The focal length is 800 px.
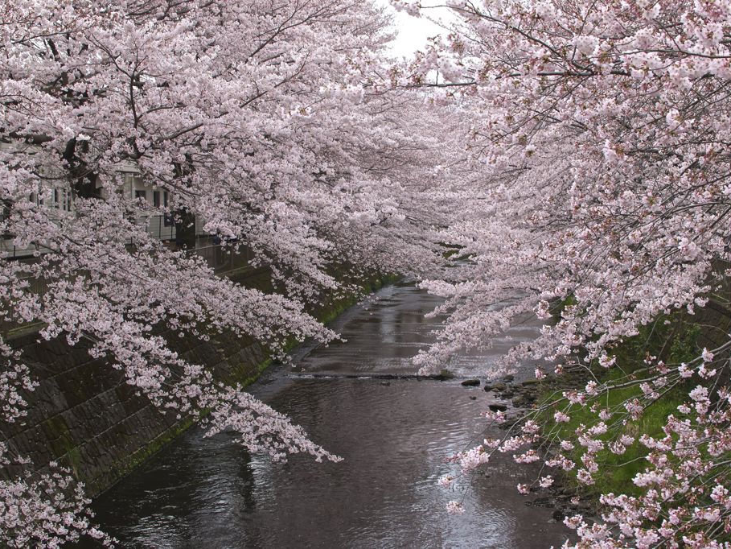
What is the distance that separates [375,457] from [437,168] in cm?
652

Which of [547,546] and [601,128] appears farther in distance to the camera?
[547,546]

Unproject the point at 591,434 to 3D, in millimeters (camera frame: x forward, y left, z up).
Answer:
(6215, -1764, -1246)

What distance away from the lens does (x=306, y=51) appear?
44.1ft

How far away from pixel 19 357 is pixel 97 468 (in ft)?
7.58

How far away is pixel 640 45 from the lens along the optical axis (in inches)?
169

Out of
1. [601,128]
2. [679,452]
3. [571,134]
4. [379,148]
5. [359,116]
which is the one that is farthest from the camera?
[379,148]

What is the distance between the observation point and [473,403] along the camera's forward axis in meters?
17.7

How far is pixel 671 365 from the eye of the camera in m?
10.5

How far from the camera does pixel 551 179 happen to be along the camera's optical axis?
48.1ft

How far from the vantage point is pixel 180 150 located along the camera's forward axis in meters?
11.4

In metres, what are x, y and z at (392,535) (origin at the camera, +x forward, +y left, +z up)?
(10.96, -0.36, -3.57)

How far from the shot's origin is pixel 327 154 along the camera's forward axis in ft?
71.3

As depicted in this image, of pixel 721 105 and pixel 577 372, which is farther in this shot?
pixel 577 372

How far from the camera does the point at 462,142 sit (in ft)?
63.6

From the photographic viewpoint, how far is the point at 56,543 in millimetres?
8885

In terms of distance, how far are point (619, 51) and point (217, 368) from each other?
15204 mm

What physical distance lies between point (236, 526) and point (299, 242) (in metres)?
5.56

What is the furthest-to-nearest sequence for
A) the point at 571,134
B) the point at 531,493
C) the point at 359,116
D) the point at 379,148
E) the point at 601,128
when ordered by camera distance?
the point at 379,148 > the point at 359,116 > the point at 531,493 > the point at 571,134 > the point at 601,128

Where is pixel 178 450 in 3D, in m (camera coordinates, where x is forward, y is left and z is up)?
(14.59, 3.39, -3.18)

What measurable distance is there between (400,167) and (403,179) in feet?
1.31

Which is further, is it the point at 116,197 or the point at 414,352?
the point at 414,352

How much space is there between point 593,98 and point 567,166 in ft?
25.3
